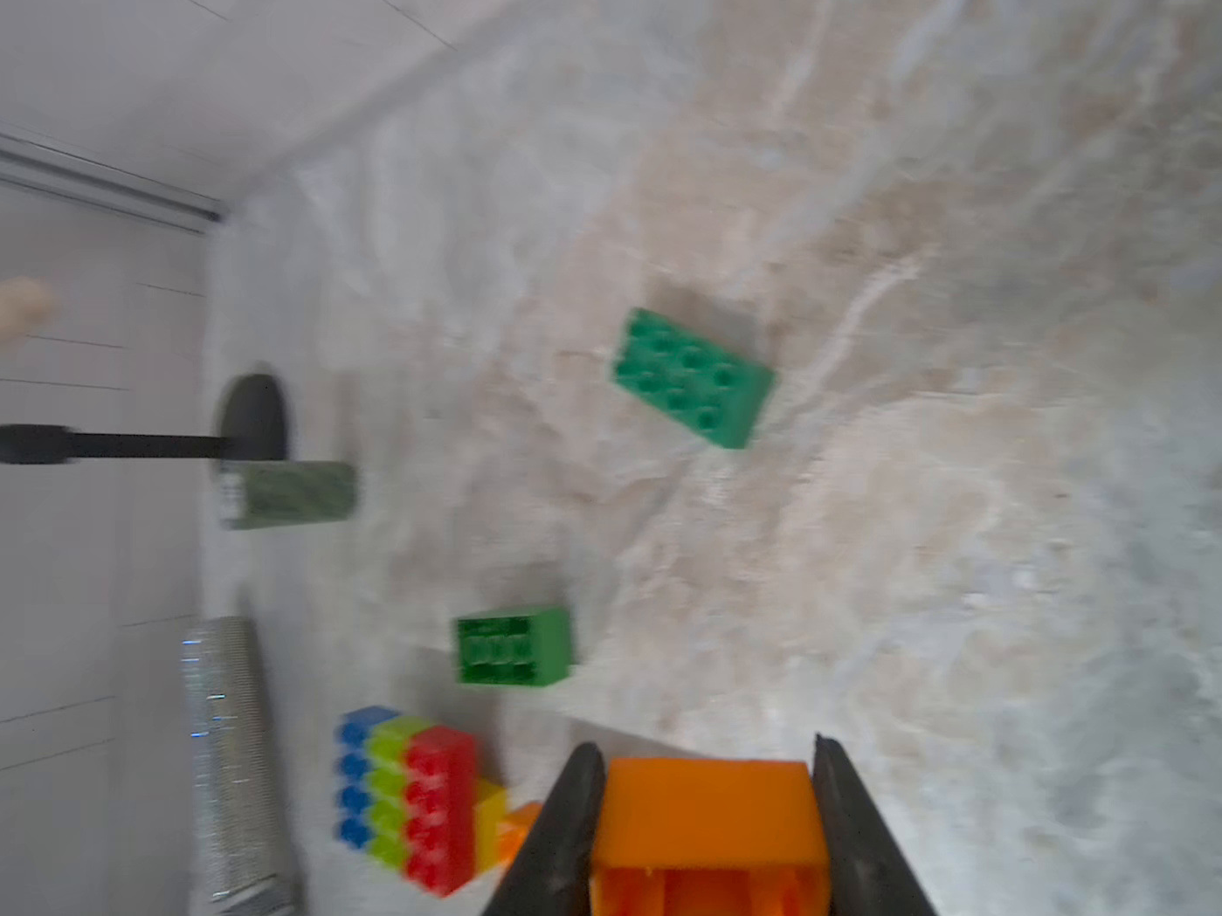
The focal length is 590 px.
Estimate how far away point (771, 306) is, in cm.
25.1
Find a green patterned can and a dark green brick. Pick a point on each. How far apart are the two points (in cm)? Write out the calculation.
Green patterned can: pixel (265, 491), depth ≈ 36.5 cm
Dark green brick: pixel (697, 382), depth ≈ 24.3 cm
Difference in the image plane ≈ 27.3 cm
Depth difference = 36.5 − 24.3 = 12.2 cm
Straight-line distance = √(difference in the image plane² + depth difference²) = √(27.3² + 12.2²) = 29.9 cm
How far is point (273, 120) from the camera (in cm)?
45.0
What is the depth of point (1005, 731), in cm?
19.2
